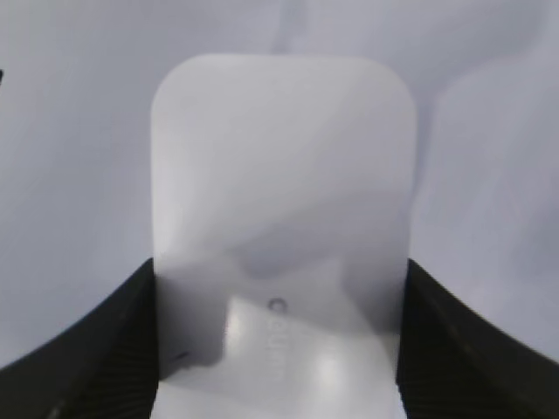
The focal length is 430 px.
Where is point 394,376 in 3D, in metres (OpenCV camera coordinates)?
(0.029, 0.047, 0.110)

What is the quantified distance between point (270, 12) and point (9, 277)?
17.7cm

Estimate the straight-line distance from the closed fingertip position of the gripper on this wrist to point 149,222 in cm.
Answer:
10.7

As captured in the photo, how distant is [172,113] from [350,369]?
0.250ft

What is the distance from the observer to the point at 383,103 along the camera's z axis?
0.322 feet

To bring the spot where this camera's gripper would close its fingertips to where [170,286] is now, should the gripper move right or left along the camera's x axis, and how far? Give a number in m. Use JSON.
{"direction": "left", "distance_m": 0.026}

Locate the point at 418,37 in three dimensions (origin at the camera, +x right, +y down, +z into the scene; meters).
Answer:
(0.063, -0.072, 0.199)

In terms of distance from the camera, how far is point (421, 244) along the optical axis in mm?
218

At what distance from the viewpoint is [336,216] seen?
101 mm

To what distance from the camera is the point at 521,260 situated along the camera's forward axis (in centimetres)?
22.3

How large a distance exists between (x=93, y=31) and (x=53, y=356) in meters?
0.16

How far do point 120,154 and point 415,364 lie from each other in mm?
159

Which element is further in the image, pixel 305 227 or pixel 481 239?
pixel 481 239

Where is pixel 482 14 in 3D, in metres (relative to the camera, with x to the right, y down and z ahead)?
(0.093, -0.083, 0.199)

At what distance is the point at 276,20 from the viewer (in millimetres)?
194

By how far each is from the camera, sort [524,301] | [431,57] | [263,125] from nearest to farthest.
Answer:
[263,125] < [431,57] < [524,301]

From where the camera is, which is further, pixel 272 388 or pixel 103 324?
pixel 272 388

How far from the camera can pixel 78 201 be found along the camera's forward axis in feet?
0.67

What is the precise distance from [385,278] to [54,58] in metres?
0.17

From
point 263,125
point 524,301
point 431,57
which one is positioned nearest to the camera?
point 263,125

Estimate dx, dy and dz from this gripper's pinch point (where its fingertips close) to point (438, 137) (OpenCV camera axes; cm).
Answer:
(7.7, -5.3, 8.7)

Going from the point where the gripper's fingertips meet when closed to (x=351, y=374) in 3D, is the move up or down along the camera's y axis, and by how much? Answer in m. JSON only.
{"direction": "down", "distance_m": 0.020}

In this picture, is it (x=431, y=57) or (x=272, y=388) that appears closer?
(x=272, y=388)

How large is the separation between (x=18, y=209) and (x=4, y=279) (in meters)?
0.04

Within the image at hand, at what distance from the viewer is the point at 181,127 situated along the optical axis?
9.7 centimetres

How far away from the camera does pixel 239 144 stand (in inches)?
3.85

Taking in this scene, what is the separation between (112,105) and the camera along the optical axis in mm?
197
